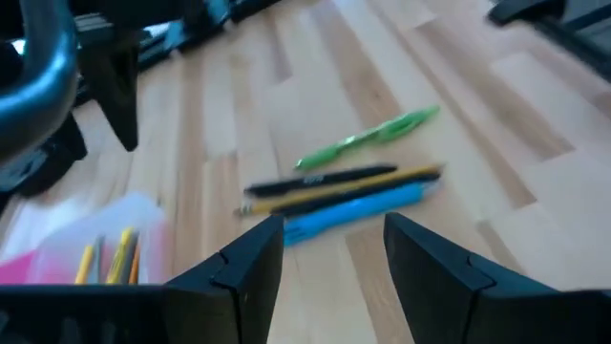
<question>Please report the left/right offset of the pencil at pixel (262, 206) from the gripper. Give it in inches.</question>
<answer>left by 2.1 inches</answer>
<question>The blue pen within 2 inches of the fingers' ends? True or false?</question>
<answer>false</answer>
<question>Would the gripper still be short of the pencil at pixel (262, 206) after advancing 4.3 inches in the direction it points? True or false?</question>
<answer>true</answer>
